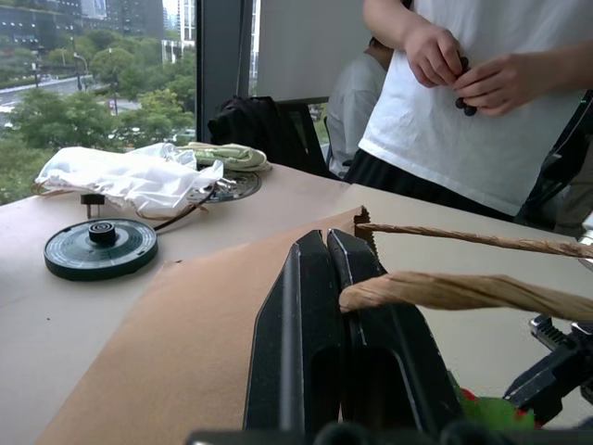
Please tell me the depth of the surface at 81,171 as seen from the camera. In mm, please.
521 mm
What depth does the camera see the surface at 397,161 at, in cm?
75.9 cm
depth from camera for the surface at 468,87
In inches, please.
22.1 in
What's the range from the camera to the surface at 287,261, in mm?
79 mm
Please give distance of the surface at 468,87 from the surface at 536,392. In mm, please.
508 mm
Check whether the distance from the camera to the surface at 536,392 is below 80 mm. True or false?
false
